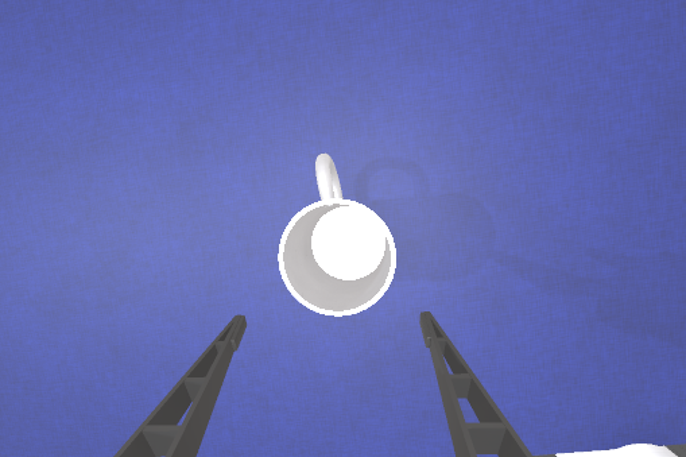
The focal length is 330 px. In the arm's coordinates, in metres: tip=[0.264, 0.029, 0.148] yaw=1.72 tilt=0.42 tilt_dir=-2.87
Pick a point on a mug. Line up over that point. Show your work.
Mug: pixel (336, 251)
Going straight down, the gripper lands at: (354, 260)
Offset right in the image ≈ -0.017 m
Offset up in the image ≈ 0.010 m
Image right, in the arm's axes = (cos(yaw), sin(yaw)) = (cos(1.72), sin(1.72)) = (-0.149, 0.989)
Image up, in the arm's axes = (-sin(yaw), cos(yaw)) = (-0.989, -0.149)
Move = offset right * image right + offset up * image up = -0.017 * (-0.149, 0.989) + 0.010 * (-0.989, -0.149) = (-0.007, -0.018) m
Goal = tip + move = (0.264, 0.029) + (-0.007, -0.018) = (0.257, 0.011) m
Length of the move = sqrt((-0.007)^2 + (-0.018)^2) = 0.019 m
Lined up before moving (within 0.02 m)? 0.019 < 0.02, so yes
